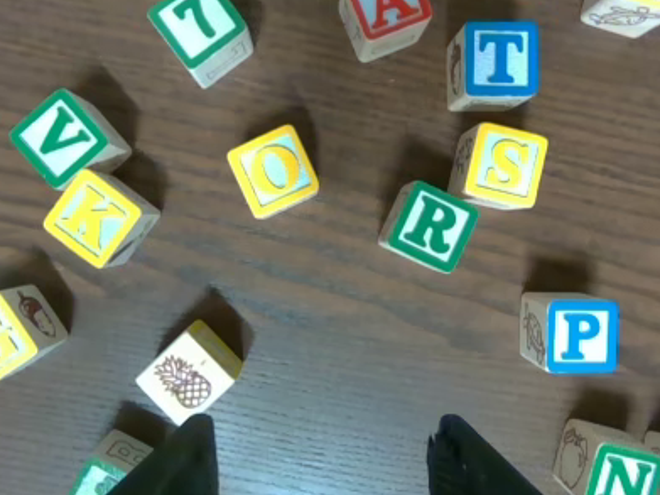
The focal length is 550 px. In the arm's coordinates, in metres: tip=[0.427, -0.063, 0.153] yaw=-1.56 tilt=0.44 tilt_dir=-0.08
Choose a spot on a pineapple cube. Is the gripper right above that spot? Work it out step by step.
Pineapple cube: at (189, 370)
Spot straight below the gripper: (301, 320)
Offset right in the picture ≈ -0.046 m
Offset up in the picture ≈ -0.018 m
Picture right, in the arm's axes = (cos(yaw), sin(yaw)) = (cos(-1.56), sin(-1.56)) = (0.011, -1.000)
Picture up, in the arm's axes = (-sin(yaw), cos(yaw)) = (1.000, 0.011)
Move = offset right × picture right + offset up × picture up = -0.046 × (0.011, -1.000) + (-0.018) × (1.000, 0.011) = (-0.019, 0.046) m
Target = tip + move = (0.427, -0.063) + (-0.019, 0.046) = (0.408, -0.017) m
Length of the move = √((-0.019)² + 0.046²) = 0.050 m
Lined up (within 0.02 m)? 0.050 ≥ 0.02, so no
